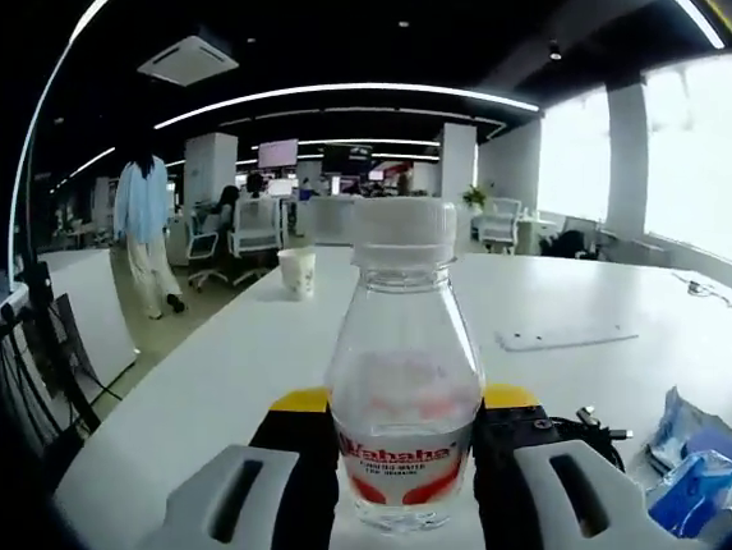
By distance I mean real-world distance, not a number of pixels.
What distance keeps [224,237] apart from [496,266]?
2.513 meters

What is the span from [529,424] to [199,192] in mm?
5726

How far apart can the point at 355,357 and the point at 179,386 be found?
275 mm

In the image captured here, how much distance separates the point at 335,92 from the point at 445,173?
107.73 inches

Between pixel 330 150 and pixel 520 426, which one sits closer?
pixel 520 426

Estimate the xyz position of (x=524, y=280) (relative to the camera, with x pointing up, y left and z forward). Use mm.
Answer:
(-15, -391, 590)

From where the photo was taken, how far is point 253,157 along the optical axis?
17.262 ft

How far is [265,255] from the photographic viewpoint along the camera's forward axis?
8.738 feet

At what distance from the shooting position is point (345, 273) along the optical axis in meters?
0.639

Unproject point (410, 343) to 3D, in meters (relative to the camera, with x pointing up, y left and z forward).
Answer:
(-0.020, -0.013, 0.075)

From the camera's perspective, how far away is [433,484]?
0.075m

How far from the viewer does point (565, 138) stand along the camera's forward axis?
9.085 ft

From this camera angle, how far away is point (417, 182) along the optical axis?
532.0cm

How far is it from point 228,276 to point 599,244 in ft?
13.136

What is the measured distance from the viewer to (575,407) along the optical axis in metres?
0.190

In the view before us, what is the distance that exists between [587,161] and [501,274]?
3333mm

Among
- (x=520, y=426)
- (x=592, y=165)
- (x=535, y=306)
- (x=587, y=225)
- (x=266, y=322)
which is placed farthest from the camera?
(x=592, y=165)

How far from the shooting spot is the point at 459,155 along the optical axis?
5.016 meters

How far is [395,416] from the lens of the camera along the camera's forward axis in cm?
7.2

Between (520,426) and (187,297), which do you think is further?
(187,297)

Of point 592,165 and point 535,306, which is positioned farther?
point 592,165

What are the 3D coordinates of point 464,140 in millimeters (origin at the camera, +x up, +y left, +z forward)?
(2855, -2008, 4929)

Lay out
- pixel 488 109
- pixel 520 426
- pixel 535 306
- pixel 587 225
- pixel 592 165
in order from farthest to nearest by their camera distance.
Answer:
pixel 488 109 → pixel 592 165 → pixel 587 225 → pixel 535 306 → pixel 520 426
